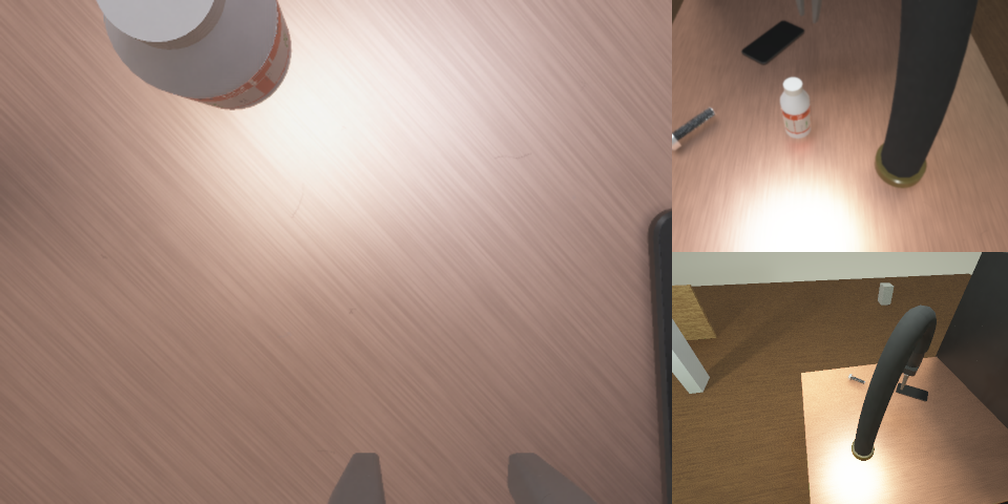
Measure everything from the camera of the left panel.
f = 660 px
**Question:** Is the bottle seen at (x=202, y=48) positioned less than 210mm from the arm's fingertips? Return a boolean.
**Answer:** True

